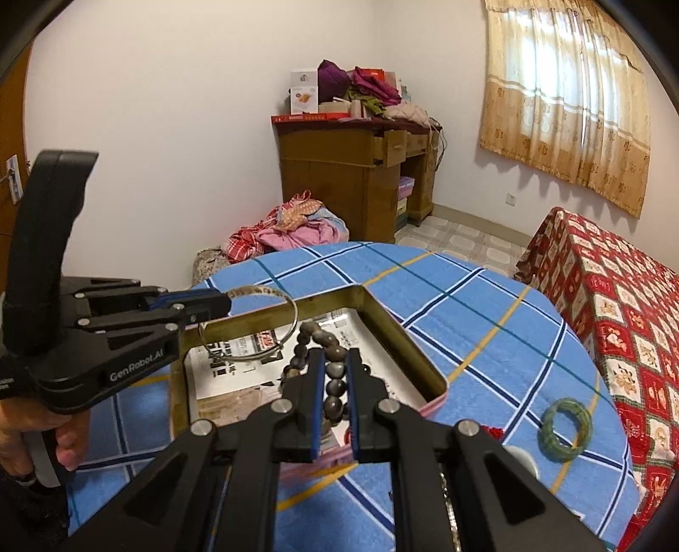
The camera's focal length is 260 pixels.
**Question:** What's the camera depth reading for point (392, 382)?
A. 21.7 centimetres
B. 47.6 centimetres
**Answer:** A. 21.7 centimetres

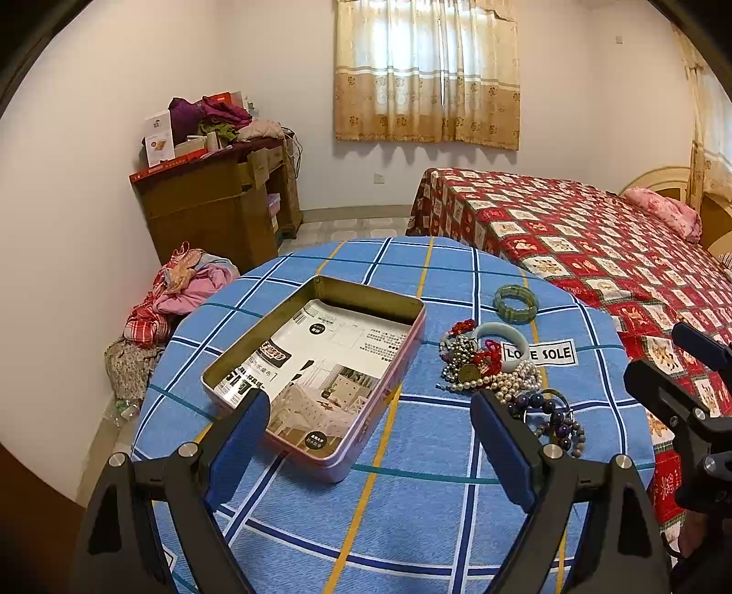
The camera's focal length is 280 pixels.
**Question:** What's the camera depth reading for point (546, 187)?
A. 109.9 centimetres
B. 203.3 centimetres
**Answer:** A. 109.9 centimetres

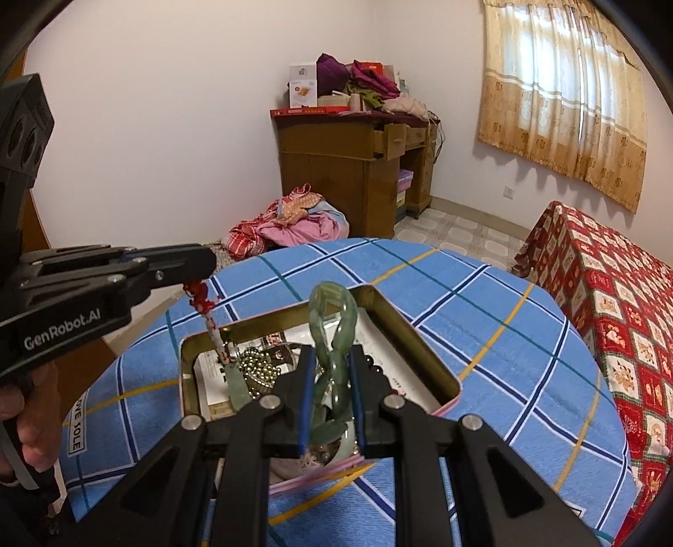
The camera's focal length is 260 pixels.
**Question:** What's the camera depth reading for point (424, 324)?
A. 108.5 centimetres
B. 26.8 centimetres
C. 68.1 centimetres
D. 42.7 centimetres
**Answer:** B. 26.8 centimetres

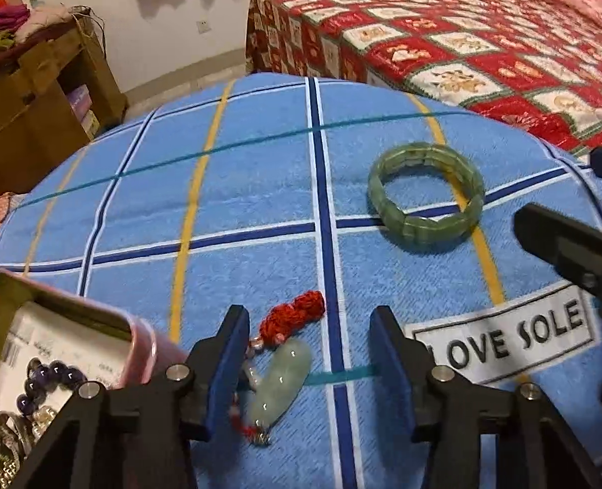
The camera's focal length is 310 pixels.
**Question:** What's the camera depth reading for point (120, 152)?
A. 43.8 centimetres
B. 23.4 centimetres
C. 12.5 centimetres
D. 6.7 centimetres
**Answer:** B. 23.4 centimetres

